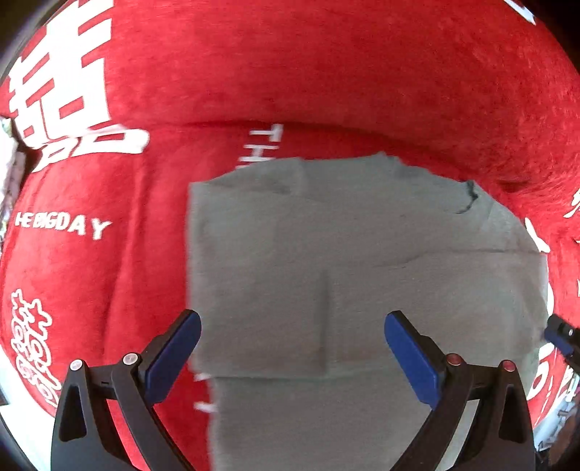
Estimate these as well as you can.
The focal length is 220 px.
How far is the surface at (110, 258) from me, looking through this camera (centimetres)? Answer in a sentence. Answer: The surface at (110, 258) appears at a camera distance of 18.8 centimeters.
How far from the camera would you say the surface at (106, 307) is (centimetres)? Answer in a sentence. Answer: Seen from the camera, the surface at (106, 307) lies at a depth of 17.4 centimeters.
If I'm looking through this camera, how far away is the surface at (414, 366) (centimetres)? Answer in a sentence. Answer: The depth of the surface at (414, 366) is 6.9 centimeters.
